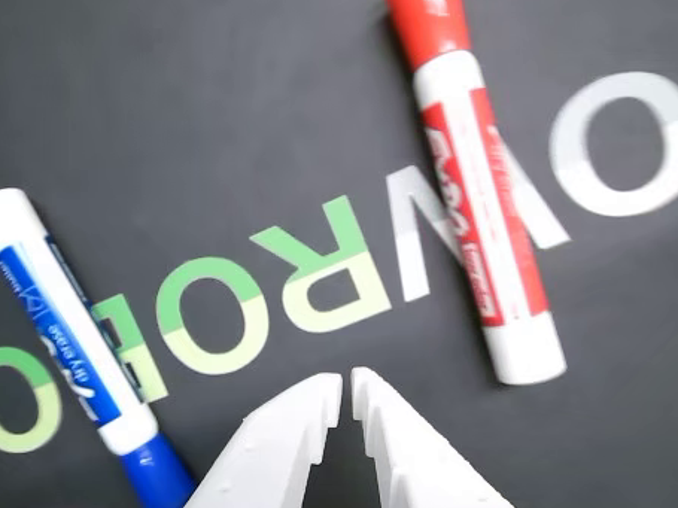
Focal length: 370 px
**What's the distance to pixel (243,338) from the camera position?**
12.7 centimetres

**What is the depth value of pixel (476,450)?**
12.4 centimetres

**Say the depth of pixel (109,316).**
12.8 centimetres

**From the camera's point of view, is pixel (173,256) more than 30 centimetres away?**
no

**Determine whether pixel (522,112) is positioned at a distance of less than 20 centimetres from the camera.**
yes

